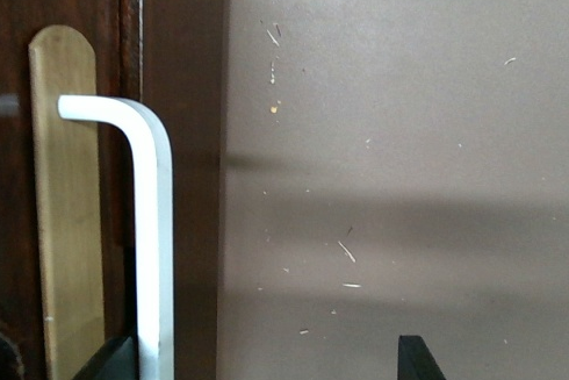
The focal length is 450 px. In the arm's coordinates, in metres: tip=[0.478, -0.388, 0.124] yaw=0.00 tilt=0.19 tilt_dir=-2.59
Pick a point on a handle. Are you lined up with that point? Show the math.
Handle: pixel (151, 243)
Going straight down, the gripper lands at: (310, 236)
Gap right in the picture ≈ -0.027 m
Gap up in the picture ≈ 0.048 m
Picture right, in the arm's axes = (cos(yaw), sin(yaw)) = (cos(0.00), sin(0.00)) = (1.000, 0.000)
Picture up, in the arm's axes = (-sin(yaw), cos(yaw)) = (0.000, 1.000)
Move = gap right × picture right + gap up × picture up = -0.027 × (1.000, 0.000) + 0.048 × (0.000, 1.000) = (-0.027, 0.048) m
Goal = tip + move = (0.478, -0.388) + (-0.027, 0.048) = (0.451, -0.340) m
Distance to move = √((-0.027)² + 0.048²) = 0.055 m
Lined up (within 0.02 m)? 0.055 ≥ 0.02, so no
